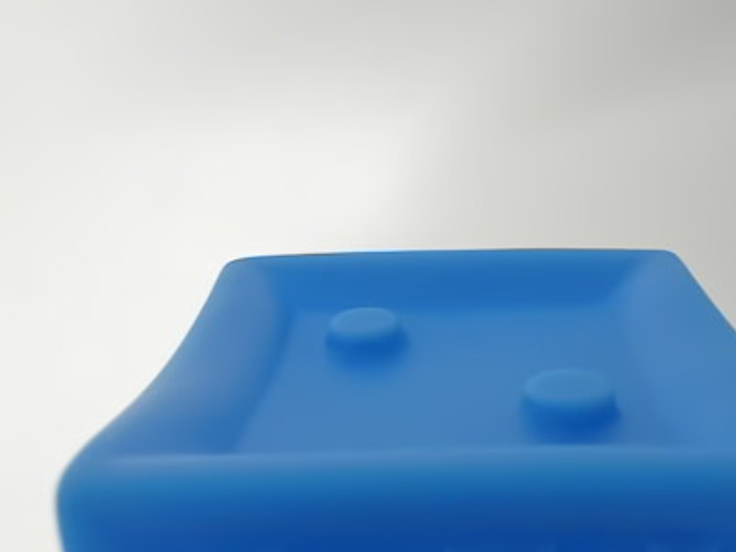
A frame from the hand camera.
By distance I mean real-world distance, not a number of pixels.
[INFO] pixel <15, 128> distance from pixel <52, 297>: 1.9 inches
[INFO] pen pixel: No pen in this image
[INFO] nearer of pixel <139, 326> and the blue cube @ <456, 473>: The blue cube @ <456, 473>
